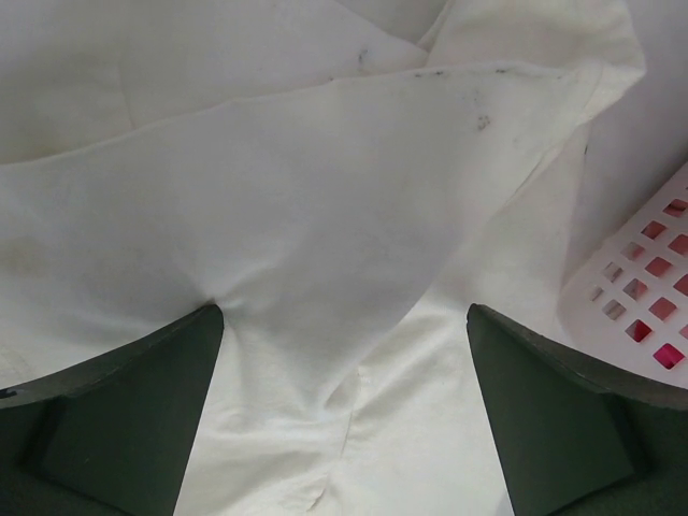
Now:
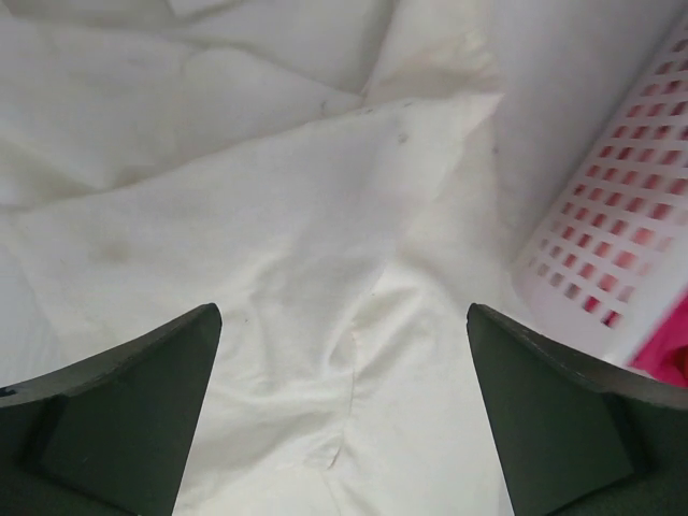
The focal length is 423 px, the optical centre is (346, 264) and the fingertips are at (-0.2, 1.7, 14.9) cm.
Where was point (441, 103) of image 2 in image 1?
[555, 74]
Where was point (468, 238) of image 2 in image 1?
[527, 261]
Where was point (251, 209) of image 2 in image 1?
[236, 199]
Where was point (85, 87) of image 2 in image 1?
out of view
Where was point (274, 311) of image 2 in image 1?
[258, 335]
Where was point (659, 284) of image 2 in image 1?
out of view
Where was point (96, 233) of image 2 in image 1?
out of view
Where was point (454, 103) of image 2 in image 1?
[573, 78]
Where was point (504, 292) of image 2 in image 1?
[553, 328]
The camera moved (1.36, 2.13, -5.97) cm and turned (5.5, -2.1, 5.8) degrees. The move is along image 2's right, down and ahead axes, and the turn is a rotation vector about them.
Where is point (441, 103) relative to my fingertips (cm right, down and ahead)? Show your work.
In image 1: (555, 74)
Lens distortion: small
Without the rotation = (555, 74) rotated by (-5.5, 2.1, -5.8) degrees = (548, 98)
Shift in x = 548 - 441 = 107 px
Pixels from centre = 548 - 346 = 202 px
Depth = (focal length × move right - pixels from centre × move ahead) / shift = (423 × 1.36 - 202 × (-5.97)) / 107 = (575.28 - (-1205.94)) / 107 = 1781.22 / 107 = 16.6 cm
Right of the camera = (x - centre x) × depth / focal length = (441 - 346) × 16.6 / 423 = 3.7 cm
Down from the camera = (y - centre y) × depth / focal length = (103 - 264) × 16.6 / 423 = -6.3 cm
From the fingertips = (right, down, depth) - fingertips = (3.7, -6.3, 16.6) - (-0.2, 1.7, 14.9) = (3.9, -8.0, 1.7) cm
Would the fingertips close on that exact spot? no
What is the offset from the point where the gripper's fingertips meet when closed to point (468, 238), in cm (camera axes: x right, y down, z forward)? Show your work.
In image 1: (527, 261)
Lens distortion: small
Without the rotation = (527, 261) rotated by (-5.5, 2.1, -5.8) degrees = (547, 282)
Shift in x = 547 - 468 = 79 px
Pixels from centre = 547 - 346 = 201 px
Depth = (focal length × move right - pixels from centre × move ahead) / shift = (423 × 1.36 - 201 × (-5.97)) / 79 = (575.28 - (-1199.97)) / 79 = 1775.25 / 79 = 22.5 cm
Right of the camera = (x - centre x) × depth / focal length = (468 - 346) × 22.5 / 423 = 6.5 cm
Down from the camera = (y - centre y) × depth / focal length = (238 - 264) × 22.5 / 423 = -1.4 cm
From the fingertips = (right, down, depth) - fingertips = (6.5, -1.4, 22.5) - (-0.2, 1.7, 14.9) = (6.7, -3.1, 7.6) cm
Would the fingertips close on that exact spot? no
